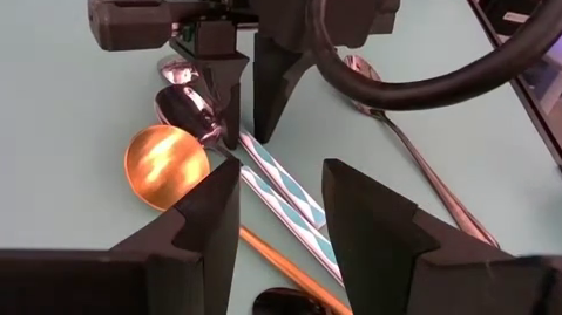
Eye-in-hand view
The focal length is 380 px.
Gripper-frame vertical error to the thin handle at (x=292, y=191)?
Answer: The gripper's vertical error to the thin handle at (x=292, y=191), expressed in its own frame, is 2.9 inches down.
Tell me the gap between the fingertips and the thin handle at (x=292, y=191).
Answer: Close to 5.2 inches.
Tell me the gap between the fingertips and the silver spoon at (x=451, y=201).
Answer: Close to 7.6 inches.
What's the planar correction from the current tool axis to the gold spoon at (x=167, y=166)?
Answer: To center the gold spoon at (x=167, y=166) on the tool axis, the gripper moves 2.1 inches to the left and 1.8 inches down.
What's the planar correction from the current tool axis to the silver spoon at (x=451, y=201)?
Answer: It's 4.9 inches to the right and 3.5 inches down in the gripper's frame.
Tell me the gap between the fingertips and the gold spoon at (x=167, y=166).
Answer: Close to 4.5 inches.
